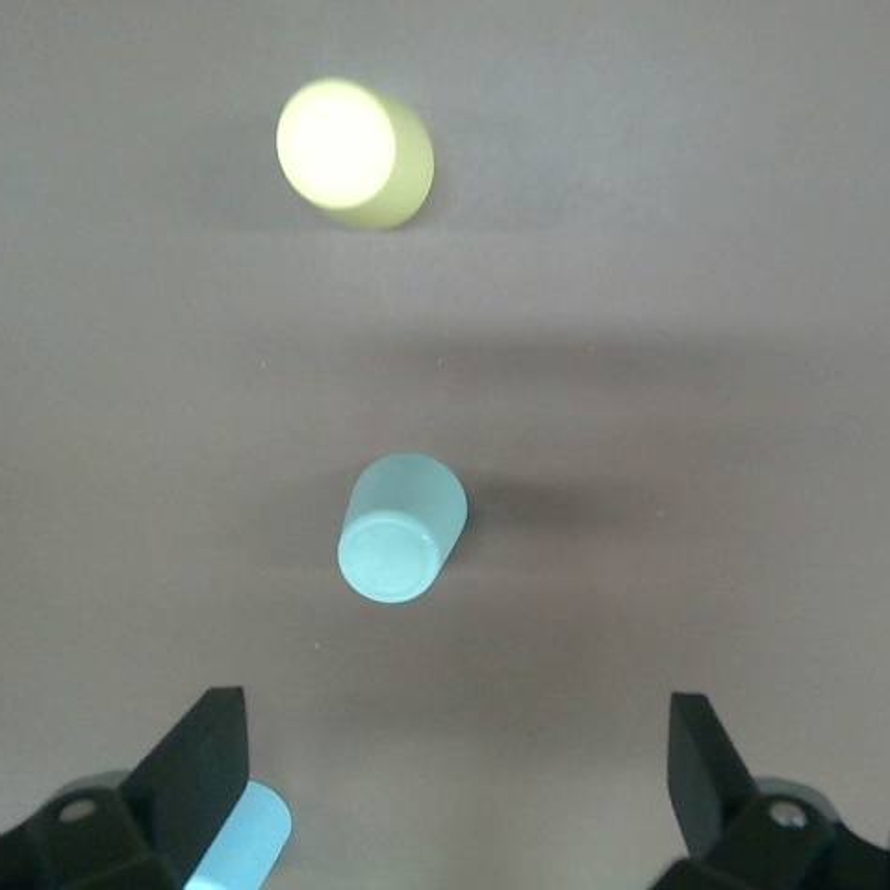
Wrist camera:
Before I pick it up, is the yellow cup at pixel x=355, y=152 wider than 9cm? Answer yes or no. No.
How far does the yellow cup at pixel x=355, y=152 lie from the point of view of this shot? Approx. 33.2cm.
